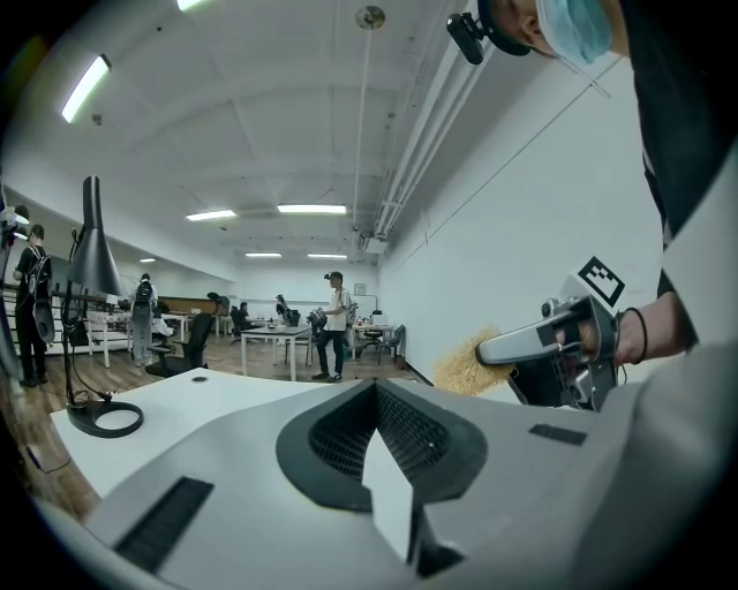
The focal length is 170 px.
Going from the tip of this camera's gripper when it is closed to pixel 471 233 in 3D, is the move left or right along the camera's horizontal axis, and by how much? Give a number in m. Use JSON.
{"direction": "right", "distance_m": 1.049}

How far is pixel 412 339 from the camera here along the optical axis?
320.5 centimetres

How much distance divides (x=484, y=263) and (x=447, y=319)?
2.875ft

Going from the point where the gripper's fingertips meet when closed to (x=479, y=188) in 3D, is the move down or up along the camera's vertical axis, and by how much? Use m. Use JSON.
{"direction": "up", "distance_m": 1.119}

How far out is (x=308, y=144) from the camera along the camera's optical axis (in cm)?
240.0

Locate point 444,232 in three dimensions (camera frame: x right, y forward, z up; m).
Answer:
(0.979, 2.195, 0.811)

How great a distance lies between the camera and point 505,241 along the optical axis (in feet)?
4.02

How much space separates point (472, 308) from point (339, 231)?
182.02 inches

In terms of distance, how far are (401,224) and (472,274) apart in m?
2.79

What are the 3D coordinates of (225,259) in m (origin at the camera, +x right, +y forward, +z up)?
(-5.117, 4.988, 1.123)

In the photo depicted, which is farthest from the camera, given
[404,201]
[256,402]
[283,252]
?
[283,252]

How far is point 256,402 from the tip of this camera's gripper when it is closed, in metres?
0.53

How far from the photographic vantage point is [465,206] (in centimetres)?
172.9

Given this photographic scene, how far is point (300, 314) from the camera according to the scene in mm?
5883

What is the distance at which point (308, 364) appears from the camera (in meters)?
3.27

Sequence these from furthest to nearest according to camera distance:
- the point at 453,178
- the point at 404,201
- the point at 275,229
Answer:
the point at 275,229
the point at 404,201
the point at 453,178

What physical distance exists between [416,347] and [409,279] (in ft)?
4.38

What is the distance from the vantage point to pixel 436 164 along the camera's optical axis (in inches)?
89.37

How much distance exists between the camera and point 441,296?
7.468 ft

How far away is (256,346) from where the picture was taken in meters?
4.39

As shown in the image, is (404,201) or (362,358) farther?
(362,358)

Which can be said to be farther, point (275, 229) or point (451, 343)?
point (275, 229)

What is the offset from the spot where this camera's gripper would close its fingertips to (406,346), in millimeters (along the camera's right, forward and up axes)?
(703, 3371, -1075)

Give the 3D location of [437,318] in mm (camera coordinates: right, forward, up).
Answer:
(918, 2345, -375)

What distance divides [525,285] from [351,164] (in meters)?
3.37

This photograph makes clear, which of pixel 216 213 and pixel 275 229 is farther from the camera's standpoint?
pixel 275 229

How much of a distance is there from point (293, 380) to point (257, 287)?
472.4 centimetres
